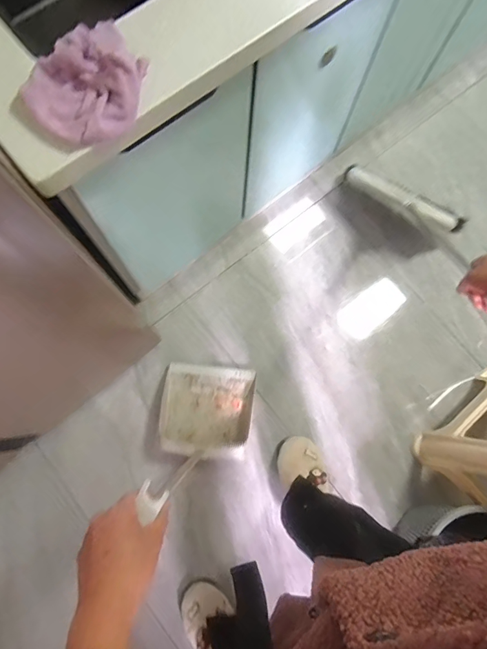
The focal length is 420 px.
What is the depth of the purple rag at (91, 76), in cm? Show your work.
Endpoints: (42, 128), (130, 52)
Physical size ≈ 15.7 cm
Size in the image = √((130 − 42)² + (128 − 52)²) = 116 px
Depth = focal length × physical size / size in the image = 420 × 15.7 / 116 = 56.8 cm
